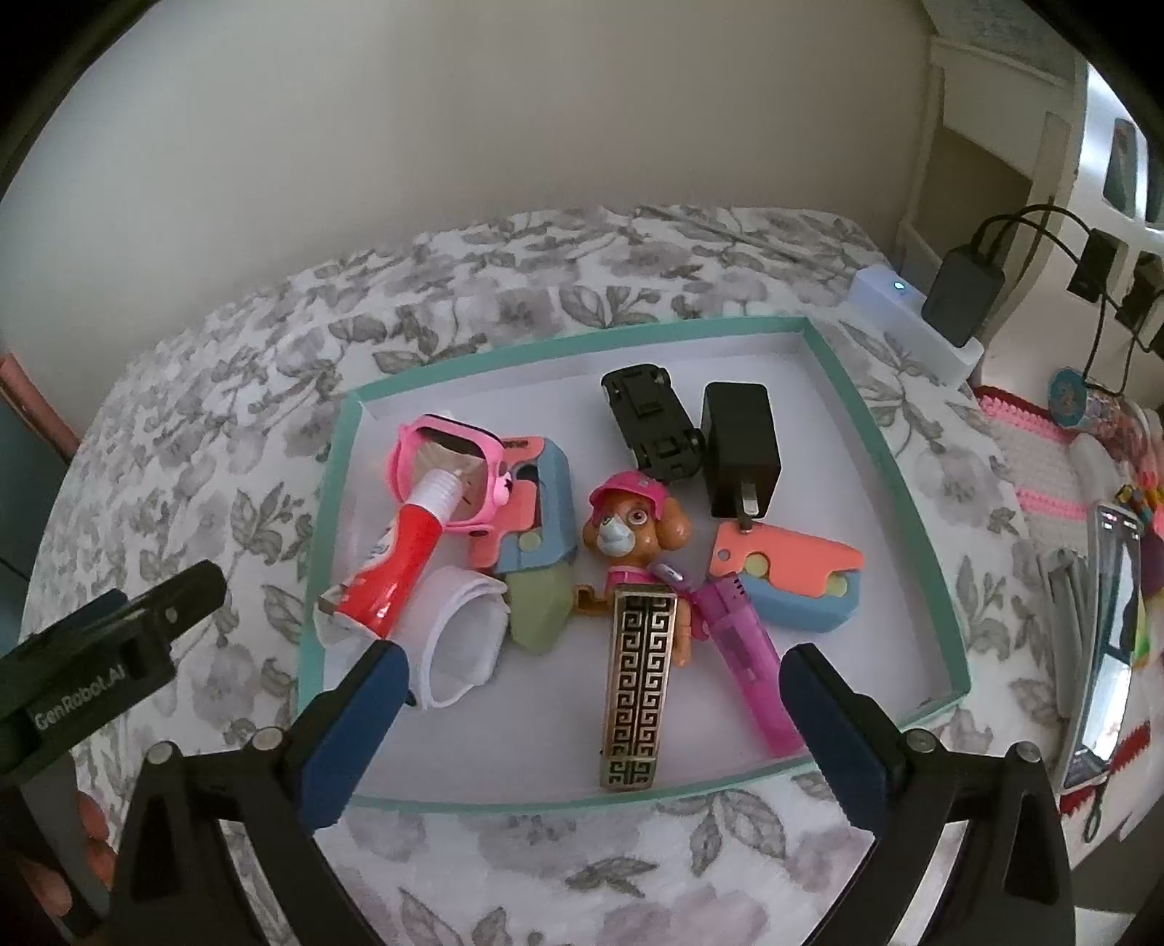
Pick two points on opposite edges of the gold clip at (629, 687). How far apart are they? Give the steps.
Real span ~ 2.1 cm
Endpoints: (606, 685), (666, 691)
Span in pixels = sqrt((666 - 606)**2 + (691 - 685)**2) = 60 px
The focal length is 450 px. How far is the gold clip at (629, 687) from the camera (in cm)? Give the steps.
Depth = focal length * real span / span in pixels = 450 * 2.1 / 60 = 15.8 cm
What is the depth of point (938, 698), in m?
0.149
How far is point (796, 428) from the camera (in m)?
0.231
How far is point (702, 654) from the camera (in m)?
0.181
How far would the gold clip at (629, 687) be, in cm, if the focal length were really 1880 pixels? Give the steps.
Depth = focal length * real span / span in pixels = 1880 * 2.1 / 60 = 65.8 cm
